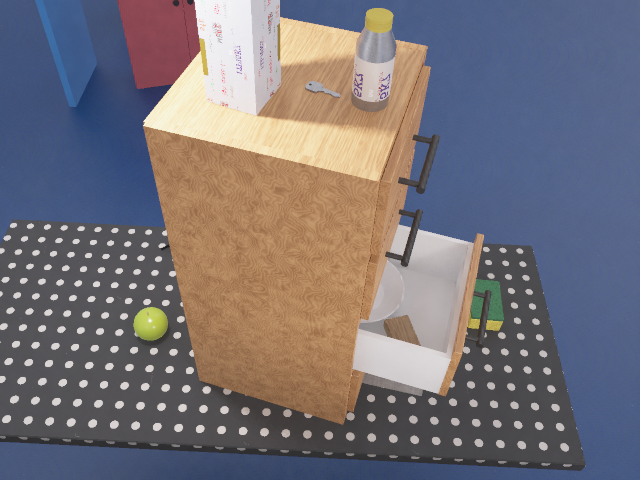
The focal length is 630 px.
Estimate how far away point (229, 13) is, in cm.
65.5
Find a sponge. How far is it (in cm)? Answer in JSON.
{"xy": [494, 308], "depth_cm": 125.7}
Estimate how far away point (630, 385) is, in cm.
198.8
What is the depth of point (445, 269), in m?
1.126
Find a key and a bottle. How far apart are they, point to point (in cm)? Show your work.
Key: pixel (319, 88), depth ~ 77.9 cm
Bottle: pixel (374, 62), depth ~ 70.5 cm
Difference across the image ~ 6.3 cm
Depth difference = 77.9 - 70.5 = 7.4 cm
Straight-line distance = sqrt(difference across the image**2 + depth difference**2) = sqrt(6.3**2 + 7.4**2) = 9.7 cm
